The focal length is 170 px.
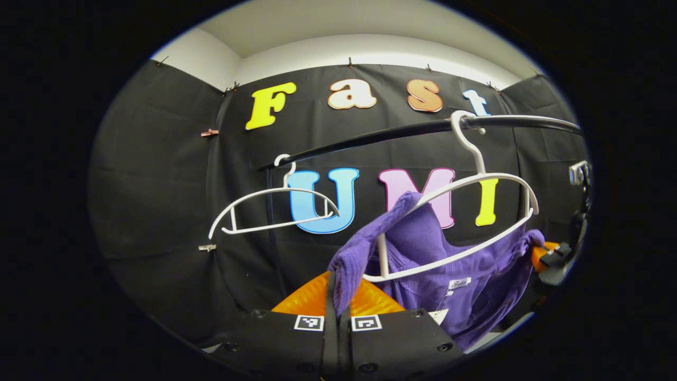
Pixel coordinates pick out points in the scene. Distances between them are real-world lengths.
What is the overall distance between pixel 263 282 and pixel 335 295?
960mm

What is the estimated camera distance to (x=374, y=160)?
68.7 cm

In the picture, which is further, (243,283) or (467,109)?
(243,283)

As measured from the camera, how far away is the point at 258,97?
731mm

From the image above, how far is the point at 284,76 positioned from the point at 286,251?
1.07m

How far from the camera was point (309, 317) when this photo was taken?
0.06 meters

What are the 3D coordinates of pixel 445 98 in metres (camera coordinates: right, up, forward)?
(0.573, 0.571, 0.638)

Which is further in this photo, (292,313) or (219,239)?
(219,239)

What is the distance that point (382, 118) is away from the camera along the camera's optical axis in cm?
68.0

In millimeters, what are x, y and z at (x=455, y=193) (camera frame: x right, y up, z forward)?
(521, -10, 621)

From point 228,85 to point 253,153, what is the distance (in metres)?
0.75

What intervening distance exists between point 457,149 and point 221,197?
1.24m

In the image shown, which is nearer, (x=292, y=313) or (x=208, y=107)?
(x=292, y=313)

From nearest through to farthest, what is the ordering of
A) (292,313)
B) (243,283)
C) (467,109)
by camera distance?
(292,313) → (467,109) → (243,283)

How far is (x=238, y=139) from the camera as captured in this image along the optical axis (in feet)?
2.44

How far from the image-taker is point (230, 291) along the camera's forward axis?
0.74m

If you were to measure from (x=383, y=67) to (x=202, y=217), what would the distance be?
1.36 m

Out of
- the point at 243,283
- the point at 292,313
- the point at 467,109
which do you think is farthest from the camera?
the point at 243,283

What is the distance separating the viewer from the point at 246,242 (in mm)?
767

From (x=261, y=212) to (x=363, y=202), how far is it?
48.5 cm

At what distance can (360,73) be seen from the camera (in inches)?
26.66

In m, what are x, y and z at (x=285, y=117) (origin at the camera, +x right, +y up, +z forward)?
(-0.254, 0.406, 0.716)

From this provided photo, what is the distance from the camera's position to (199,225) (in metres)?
0.67
